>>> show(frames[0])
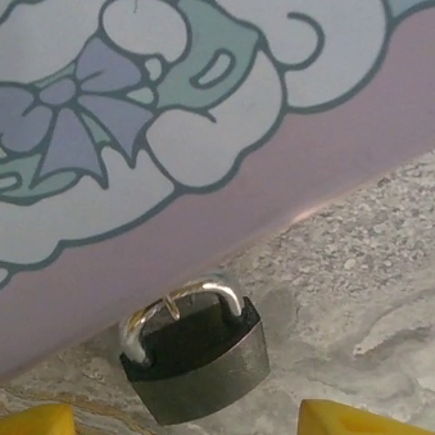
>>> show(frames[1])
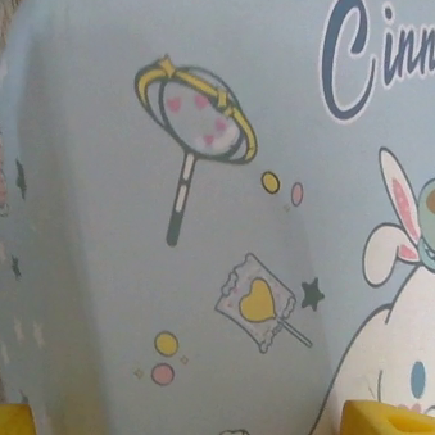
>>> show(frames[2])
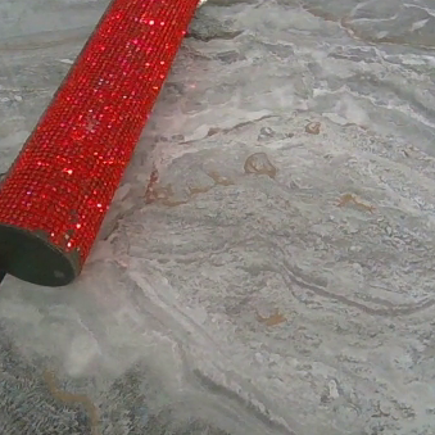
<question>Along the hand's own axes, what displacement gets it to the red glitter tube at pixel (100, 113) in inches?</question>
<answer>left: 1.3 inches, then up: 1.2 inches, then forward: 5.1 inches</answer>
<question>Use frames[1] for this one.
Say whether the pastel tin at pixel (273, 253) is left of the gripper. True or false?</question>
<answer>false</answer>
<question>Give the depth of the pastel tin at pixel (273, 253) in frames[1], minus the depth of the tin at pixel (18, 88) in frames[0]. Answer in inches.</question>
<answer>1.4 inches</answer>
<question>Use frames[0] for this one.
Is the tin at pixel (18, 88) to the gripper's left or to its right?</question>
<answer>left</answer>
